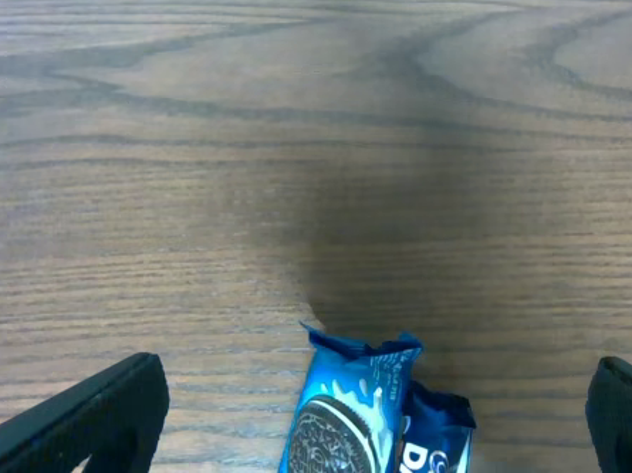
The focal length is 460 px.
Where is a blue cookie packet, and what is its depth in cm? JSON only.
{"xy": [347, 422], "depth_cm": 17.8}
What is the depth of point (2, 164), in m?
0.261
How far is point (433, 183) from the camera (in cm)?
25.5
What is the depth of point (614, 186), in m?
0.253
